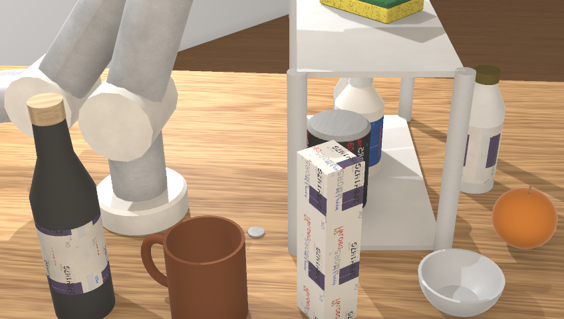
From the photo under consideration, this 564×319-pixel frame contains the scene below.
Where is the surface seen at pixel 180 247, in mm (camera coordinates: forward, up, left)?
(704, -87, 100)

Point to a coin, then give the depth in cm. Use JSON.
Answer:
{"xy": [256, 232], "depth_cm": 82.7}

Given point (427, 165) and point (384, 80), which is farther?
point (384, 80)

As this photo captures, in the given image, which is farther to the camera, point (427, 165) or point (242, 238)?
point (427, 165)

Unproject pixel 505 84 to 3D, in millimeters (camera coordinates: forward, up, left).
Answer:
(1177, 125, -368)

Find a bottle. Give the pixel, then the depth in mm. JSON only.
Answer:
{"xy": [68, 217], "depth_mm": 637}

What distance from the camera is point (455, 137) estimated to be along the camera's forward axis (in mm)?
714

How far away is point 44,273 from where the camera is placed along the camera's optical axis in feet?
2.53

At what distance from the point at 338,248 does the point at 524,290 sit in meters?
0.23

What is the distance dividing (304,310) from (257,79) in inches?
22.61

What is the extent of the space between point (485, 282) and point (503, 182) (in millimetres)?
227

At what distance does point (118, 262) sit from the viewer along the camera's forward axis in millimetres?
785

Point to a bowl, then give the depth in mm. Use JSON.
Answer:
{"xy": [460, 282], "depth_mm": 741}

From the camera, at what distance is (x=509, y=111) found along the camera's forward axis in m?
1.09

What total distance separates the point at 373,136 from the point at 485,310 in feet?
0.93

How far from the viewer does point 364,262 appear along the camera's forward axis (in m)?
0.78

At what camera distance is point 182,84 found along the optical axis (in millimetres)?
1187

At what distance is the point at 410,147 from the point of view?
98.6 centimetres

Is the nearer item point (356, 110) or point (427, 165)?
point (356, 110)

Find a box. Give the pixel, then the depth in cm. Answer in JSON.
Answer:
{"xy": [328, 230], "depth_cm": 62.8}

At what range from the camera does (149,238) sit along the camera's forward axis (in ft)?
2.29
